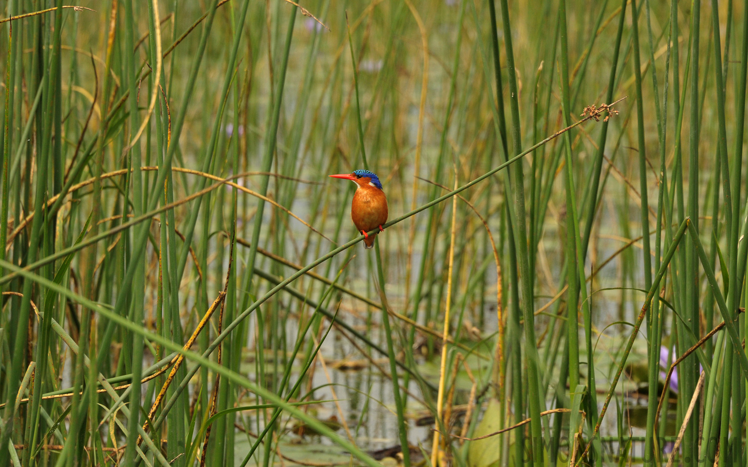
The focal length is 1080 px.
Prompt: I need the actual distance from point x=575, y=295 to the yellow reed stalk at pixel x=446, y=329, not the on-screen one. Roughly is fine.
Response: Approx. 302 mm.

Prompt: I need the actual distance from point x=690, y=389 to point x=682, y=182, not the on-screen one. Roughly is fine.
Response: Approx. 235 mm.

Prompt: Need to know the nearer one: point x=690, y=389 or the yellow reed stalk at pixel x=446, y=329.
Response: Point x=690, y=389.

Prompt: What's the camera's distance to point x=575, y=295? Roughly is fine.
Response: Approx. 1154 mm.

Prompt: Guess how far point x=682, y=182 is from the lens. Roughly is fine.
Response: Approx. 1149 mm.

